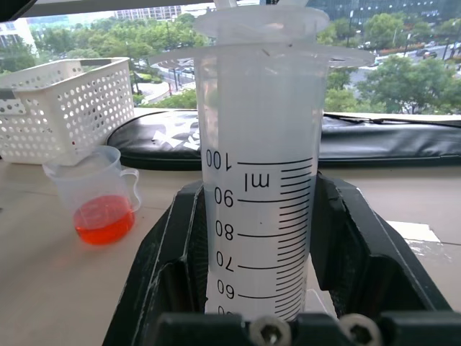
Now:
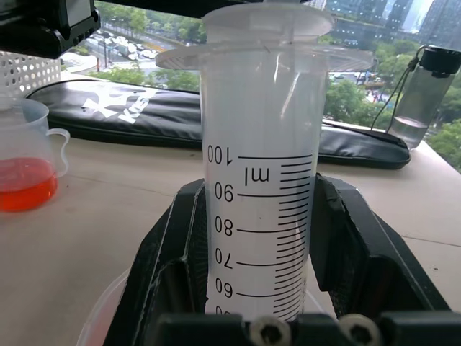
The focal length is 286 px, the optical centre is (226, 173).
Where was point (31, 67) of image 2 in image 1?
[110, 110]
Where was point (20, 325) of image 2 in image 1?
out of view
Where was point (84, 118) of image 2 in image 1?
[154, 150]
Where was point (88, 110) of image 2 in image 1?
[158, 142]
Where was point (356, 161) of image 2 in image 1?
[444, 161]
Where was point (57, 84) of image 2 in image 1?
[132, 121]
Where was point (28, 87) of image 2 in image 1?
[109, 128]
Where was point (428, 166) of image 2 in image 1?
out of view
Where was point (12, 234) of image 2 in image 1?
[100, 266]
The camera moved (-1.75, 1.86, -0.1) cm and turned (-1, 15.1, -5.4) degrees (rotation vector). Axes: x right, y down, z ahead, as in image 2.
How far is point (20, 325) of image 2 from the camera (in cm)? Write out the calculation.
In image 1: out of view, so can't triangulate
Estimated depth ≈ 16.2 cm
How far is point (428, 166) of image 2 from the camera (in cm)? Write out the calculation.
In image 1: out of view, so can't triangulate
Estimated depth ≈ 54.1 cm
